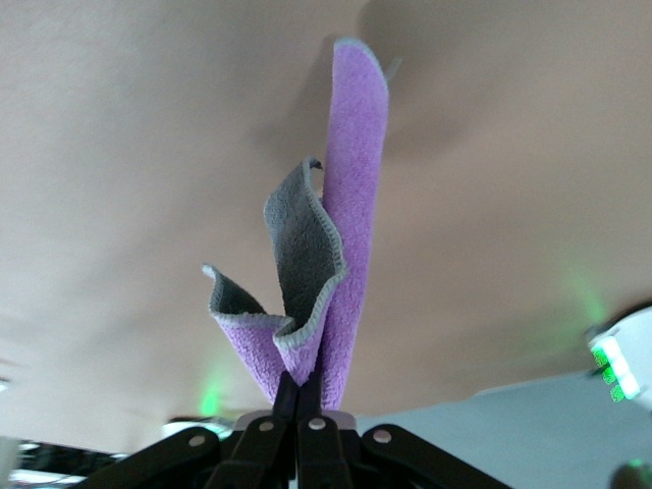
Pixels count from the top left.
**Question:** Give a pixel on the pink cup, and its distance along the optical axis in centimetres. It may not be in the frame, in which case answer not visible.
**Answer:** not visible

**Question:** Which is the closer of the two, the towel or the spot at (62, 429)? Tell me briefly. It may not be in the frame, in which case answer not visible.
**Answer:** The towel, I think.

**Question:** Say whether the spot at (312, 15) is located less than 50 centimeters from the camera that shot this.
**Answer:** Yes

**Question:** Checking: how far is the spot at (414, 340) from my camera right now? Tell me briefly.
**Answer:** 61.9 centimeters.

